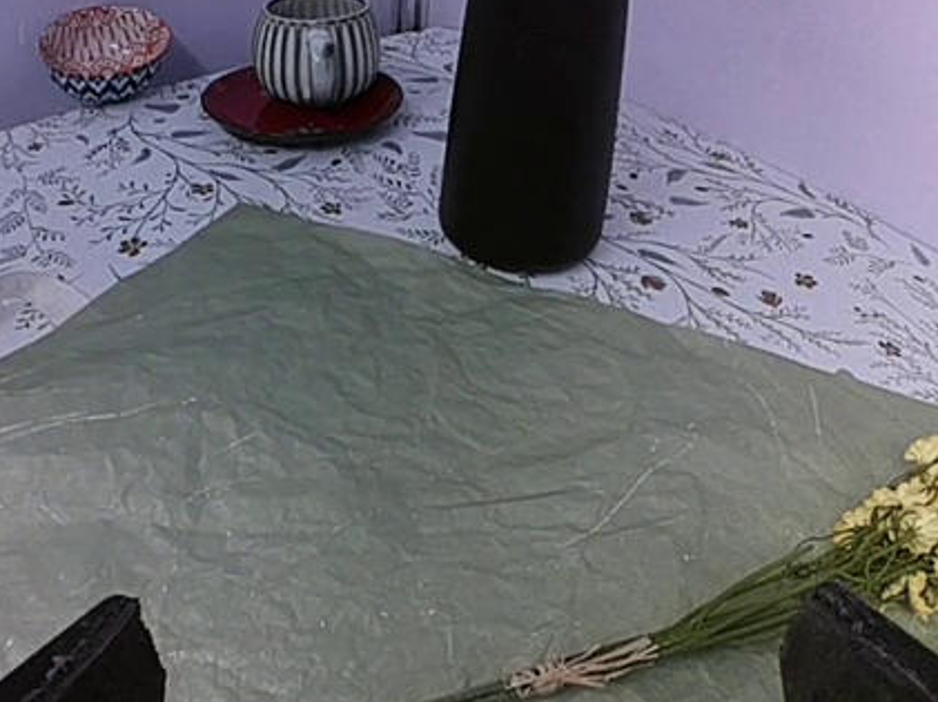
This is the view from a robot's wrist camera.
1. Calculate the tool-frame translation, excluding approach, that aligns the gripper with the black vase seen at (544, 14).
right: 3.9 cm and up: 4.2 cm
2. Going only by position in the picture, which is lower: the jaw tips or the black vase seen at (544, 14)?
the jaw tips
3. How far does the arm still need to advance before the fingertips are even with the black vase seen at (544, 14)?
30.6 cm
